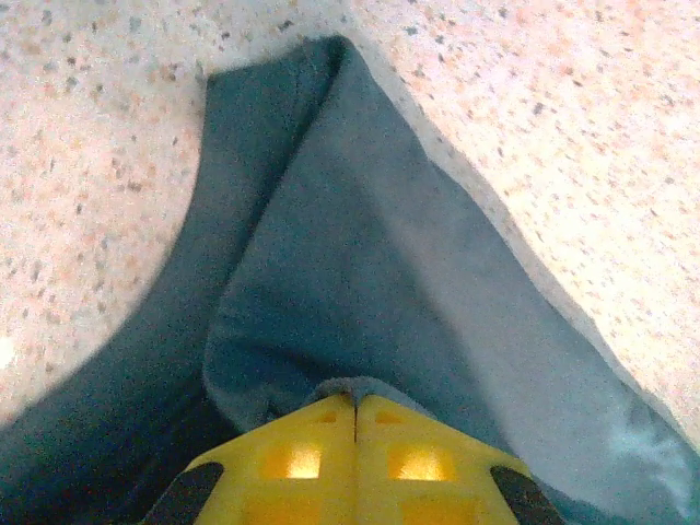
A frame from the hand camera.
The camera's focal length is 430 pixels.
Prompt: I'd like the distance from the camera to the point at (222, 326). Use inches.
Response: That's 5.5 inches.

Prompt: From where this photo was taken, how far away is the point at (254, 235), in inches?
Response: Roughly 5.3 inches.

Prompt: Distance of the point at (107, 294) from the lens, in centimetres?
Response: 12.8 centimetres or so.

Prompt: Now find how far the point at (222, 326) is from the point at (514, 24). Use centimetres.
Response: 14.7 centimetres

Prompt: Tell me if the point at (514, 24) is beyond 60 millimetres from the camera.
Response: yes

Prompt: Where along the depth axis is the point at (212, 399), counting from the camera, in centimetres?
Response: Depth: 14.3 centimetres.

